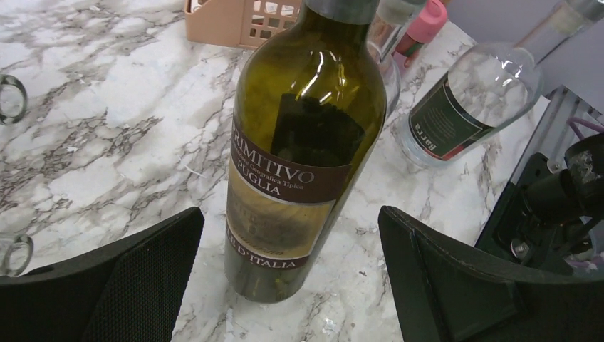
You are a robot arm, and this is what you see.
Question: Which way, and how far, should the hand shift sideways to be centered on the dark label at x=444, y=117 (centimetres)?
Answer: 16.7 centimetres right

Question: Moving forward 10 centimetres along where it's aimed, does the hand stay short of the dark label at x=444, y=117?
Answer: yes

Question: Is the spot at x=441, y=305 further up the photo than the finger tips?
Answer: no

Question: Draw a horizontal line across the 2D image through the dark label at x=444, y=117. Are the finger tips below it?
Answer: yes

